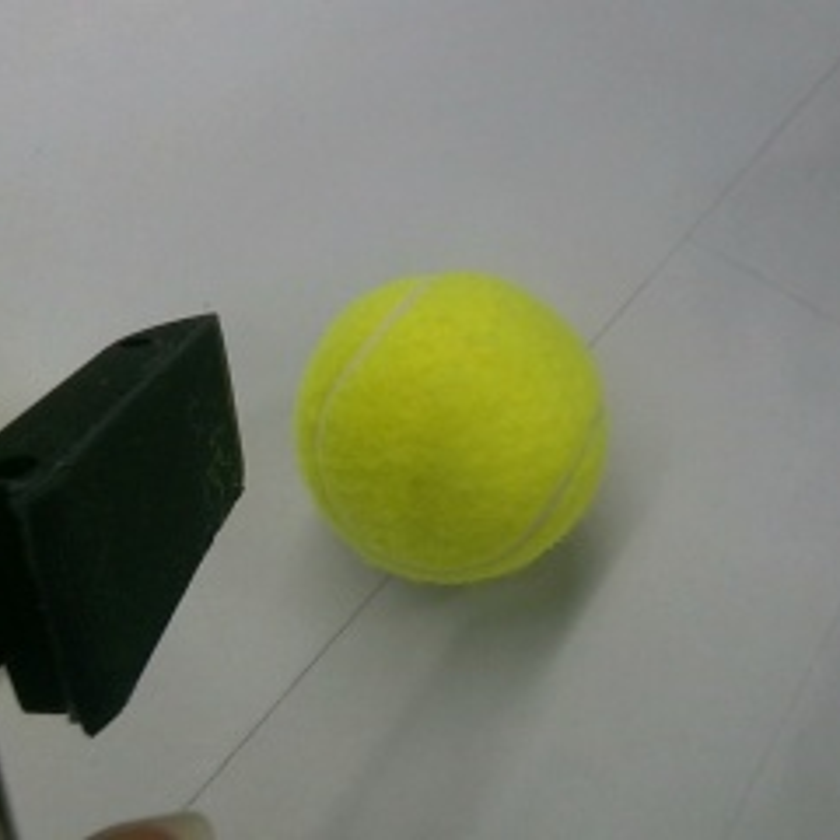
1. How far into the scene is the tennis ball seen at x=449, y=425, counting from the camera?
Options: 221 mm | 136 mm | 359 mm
136 mm
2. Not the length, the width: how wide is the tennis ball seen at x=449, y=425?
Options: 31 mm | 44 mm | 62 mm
62 mm
